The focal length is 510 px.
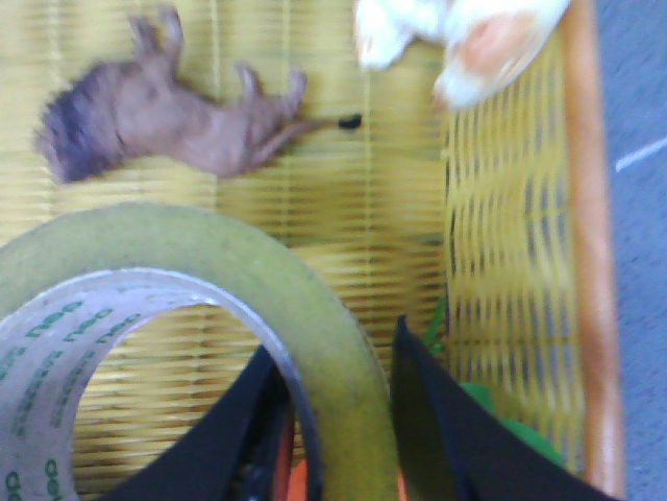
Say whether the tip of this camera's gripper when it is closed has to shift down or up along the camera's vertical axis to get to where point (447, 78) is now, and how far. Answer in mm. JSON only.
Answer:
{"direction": "up", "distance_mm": 91}

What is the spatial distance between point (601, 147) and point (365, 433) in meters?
0.15

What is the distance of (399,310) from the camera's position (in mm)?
242

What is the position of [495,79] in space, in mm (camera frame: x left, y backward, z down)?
(-57, -179, -55)

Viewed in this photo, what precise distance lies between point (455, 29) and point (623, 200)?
149 mm

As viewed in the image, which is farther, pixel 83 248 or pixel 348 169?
pixel 348 169

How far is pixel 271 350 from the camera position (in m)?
0.09

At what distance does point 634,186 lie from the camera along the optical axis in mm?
269

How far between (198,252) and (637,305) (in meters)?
0.25

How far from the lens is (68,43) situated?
23.8 centimetres

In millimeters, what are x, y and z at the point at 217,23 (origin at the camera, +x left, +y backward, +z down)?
(54, -246, -102)

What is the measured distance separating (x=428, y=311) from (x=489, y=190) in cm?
6.3

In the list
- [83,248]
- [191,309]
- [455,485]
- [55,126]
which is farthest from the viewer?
[191,309]

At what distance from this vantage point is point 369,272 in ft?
0.80

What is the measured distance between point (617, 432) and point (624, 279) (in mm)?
109

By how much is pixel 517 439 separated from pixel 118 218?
7.5 centimetres

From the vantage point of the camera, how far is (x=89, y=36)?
9.41 inches

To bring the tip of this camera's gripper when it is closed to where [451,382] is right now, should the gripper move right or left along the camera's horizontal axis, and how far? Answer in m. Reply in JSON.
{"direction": "right", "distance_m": 0.019}

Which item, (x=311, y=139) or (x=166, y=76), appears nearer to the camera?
(x=166, y=76)

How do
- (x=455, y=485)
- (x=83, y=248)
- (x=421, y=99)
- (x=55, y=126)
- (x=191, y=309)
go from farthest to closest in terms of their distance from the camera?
(x=421, y=99) > (x=191, y=309) > (x=55, y=126) > (x=83, y=248) > (x=455, y=485)

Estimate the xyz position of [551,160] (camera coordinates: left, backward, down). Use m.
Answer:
(-0.083, -0.193, -0.029)

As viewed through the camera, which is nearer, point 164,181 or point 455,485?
point 455,485

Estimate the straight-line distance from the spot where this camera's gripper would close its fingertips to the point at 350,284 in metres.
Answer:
0.12

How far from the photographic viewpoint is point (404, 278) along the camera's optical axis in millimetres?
244

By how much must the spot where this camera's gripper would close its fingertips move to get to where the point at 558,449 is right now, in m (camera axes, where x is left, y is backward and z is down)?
(-0.078, -0.068, 0.043)

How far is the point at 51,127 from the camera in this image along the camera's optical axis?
8.27 inches

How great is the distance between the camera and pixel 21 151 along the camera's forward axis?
0.23 m
